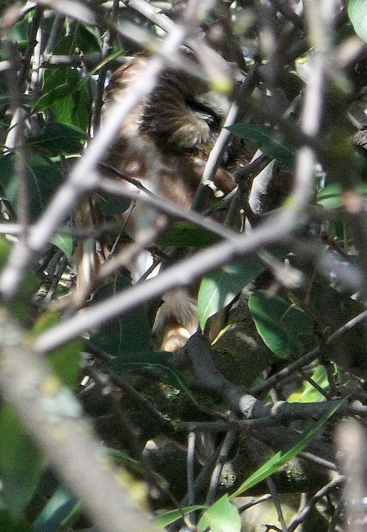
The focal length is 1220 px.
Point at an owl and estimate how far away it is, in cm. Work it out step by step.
Pixel: (168, 167)
Endpoints: (165, 71), (172, 350)
Apparent span = √((172 − 165)² + (350 − 71)²) = 279 px
Actual span ≈ 17.5 cm
Depth = focal length × actual span ÷ apparent span = 1220 × 17.5 ÷ 279 = 76.5 cm
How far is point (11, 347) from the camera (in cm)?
36.4
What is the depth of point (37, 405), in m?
0.357
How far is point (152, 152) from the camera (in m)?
0.761
